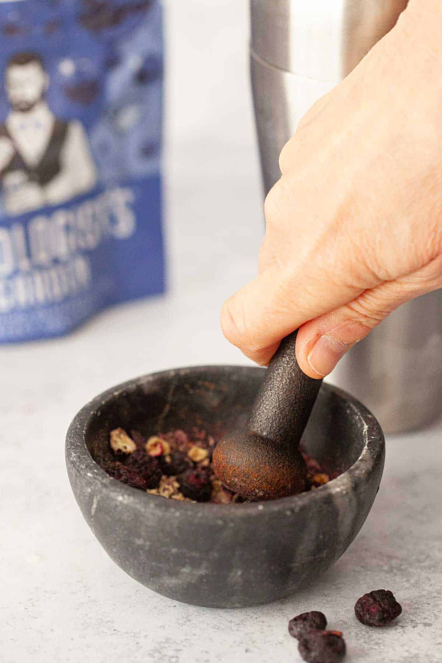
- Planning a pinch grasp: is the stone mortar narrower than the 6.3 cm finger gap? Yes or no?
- No
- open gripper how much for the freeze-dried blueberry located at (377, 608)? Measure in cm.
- 1.5 cm
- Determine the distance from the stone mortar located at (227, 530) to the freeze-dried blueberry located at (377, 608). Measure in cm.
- 6.2 cm
